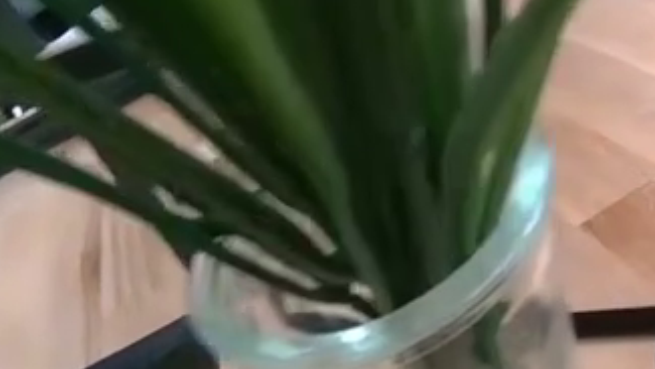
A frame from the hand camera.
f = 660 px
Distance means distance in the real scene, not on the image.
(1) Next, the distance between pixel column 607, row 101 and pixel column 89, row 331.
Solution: 29.5 centimeters
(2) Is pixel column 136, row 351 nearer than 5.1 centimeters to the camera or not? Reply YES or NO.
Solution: NO
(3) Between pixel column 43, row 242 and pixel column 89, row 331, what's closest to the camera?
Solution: Pixel column 89, row 331
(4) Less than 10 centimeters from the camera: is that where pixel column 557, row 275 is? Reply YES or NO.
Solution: NO
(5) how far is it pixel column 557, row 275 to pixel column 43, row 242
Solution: 37.8 centimeters
